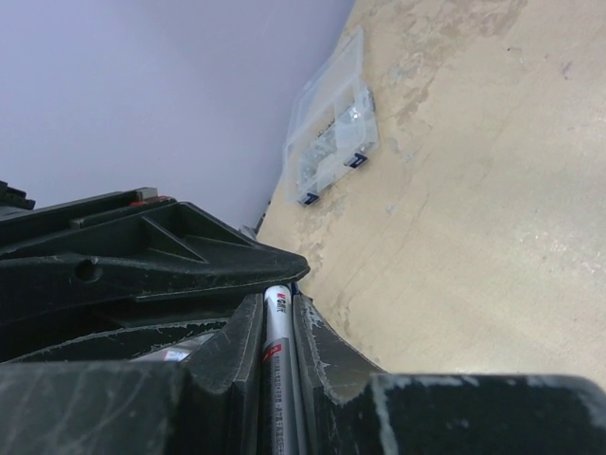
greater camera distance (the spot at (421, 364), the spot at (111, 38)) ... the spot at (111, 38)
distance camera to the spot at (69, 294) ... 14.4 centimeters
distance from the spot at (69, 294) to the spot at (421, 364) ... 37.1 centimeters
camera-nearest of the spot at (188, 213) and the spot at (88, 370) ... the spot at (88, 370)
